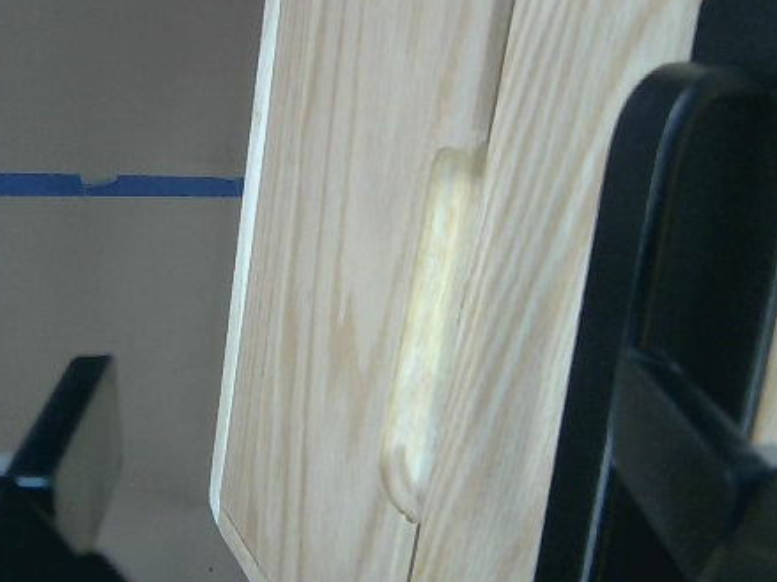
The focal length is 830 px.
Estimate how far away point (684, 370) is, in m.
0.174
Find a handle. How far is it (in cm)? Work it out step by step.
Location: (425, 361)
Edge pixels: (398, 507), (463, 152)
Size in the image = √((463 − 398)² + (507 − 152)²) = 361 px
True size ≈ 11.6 cm
Distance from the camera = focal length × true size ÷ size in the image = 830 × 11.6 ÷ 361 = 26.7 cm
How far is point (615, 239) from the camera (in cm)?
16.9
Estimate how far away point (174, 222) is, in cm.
38.7
